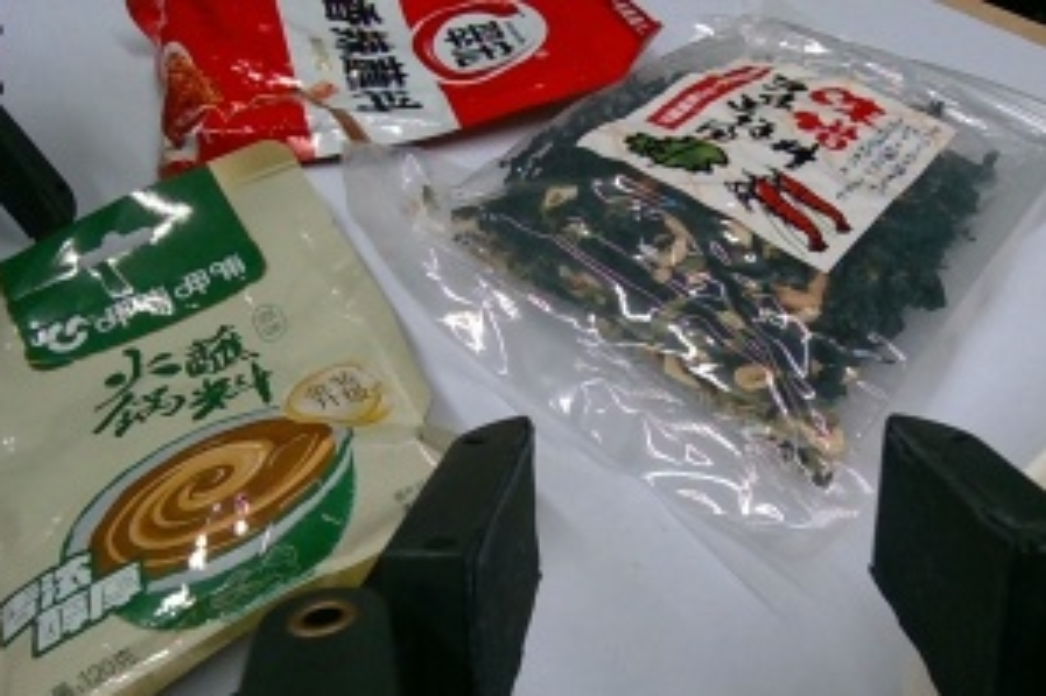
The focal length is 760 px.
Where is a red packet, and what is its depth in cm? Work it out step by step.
Pixel: (313, 75)
Endpoints: (162, 87), (603, 87)
Size in the image = 603 - 162 = 441 px
Physical size: about 17.6 cm
Depth = focal length * physical size / size in the image = 760 * 17.6 / 441 = 30.3 cm
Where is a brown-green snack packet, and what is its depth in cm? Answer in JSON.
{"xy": [166, 386], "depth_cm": 21.6}
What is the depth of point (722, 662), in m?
0.181
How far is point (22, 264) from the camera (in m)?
0.242
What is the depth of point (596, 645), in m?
0.183
